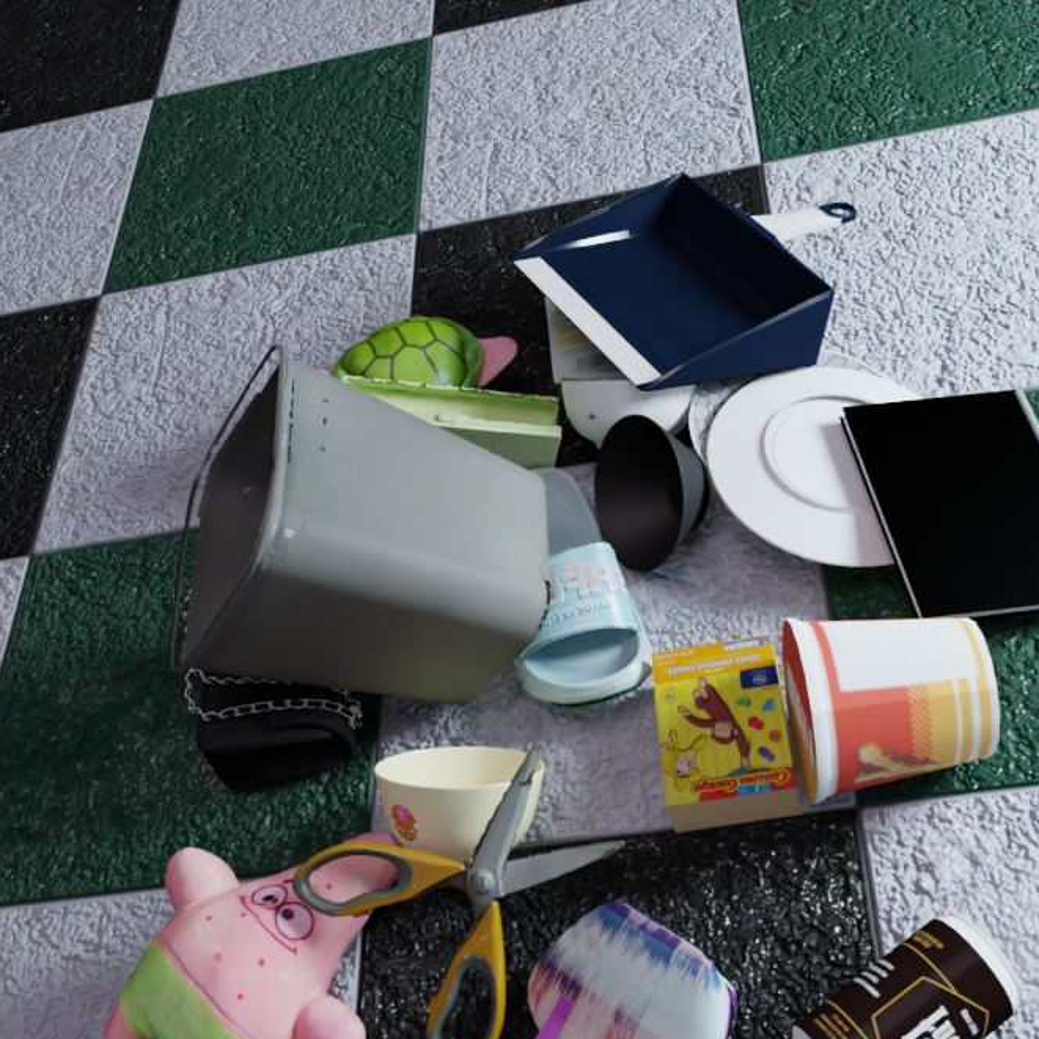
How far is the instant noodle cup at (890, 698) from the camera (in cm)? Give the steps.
Edge pixels: (787, 713), (1000, 713)
Real span ≈ 14.3 cm
Apparent span = 1000 - 787 = 213 px
Focal length ≈ 1440 px
Distance = focal length × real span / apparent span = 1440 × 14.3 / 213 = 96.7 cm
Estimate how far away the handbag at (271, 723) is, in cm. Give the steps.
Edge pixels: (183, 695), (363, 719)
Real span ≈ 13.9 cm
Apparent span = √((363 - 183)² + (719 - 695)²) = 182 px
Distance = focal length × real span / apparent span = 1440 × 13.9 / 182 = 110.0 cm
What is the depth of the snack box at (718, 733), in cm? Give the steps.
Edge pixels: (710, 643), (737, 824)
Real span ≈ 13.0 cm
Apparent span = √((737 - 710)² + (824 - 643)²) = 183 px
Distance = focal length × real span / apparent span = 1440 × 13.0 / 183 = 102.3 cm
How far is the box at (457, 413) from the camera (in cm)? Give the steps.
Edge pixels: (343, 381), (559, 404)
Real span ≈ 18.2 cm
Apparent span = √((559 - 343)² + (404 - 381)²) = 217 px
Distance = focal length × real span / apparent span = 1440 × 18.2 / 217 = 120.8 cm
